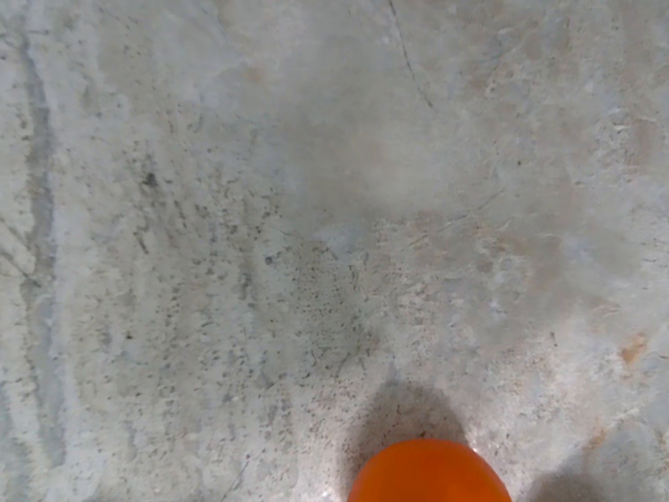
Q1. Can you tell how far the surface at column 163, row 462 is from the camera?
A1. It's 0.12 m away.

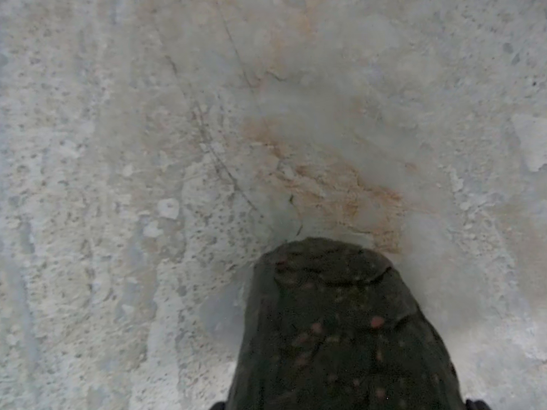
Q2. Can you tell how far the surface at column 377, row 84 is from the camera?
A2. It's 0.11 m away.

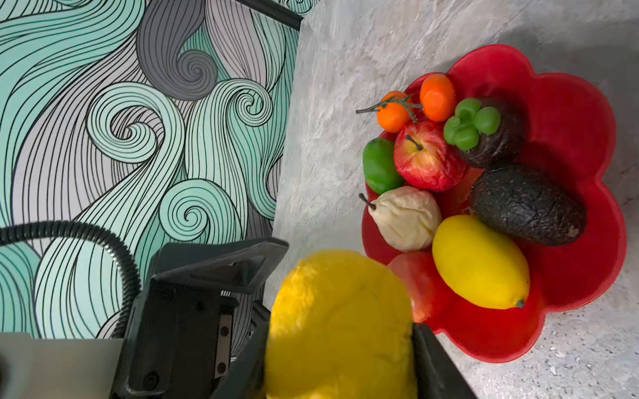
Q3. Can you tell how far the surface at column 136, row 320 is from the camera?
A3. It's 0.17 m away.

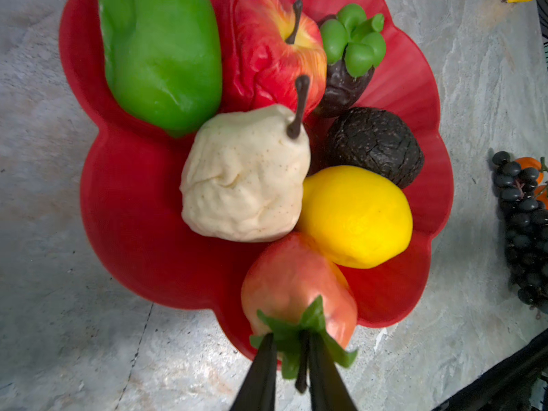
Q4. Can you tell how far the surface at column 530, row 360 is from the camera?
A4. It's 0.28 m away.

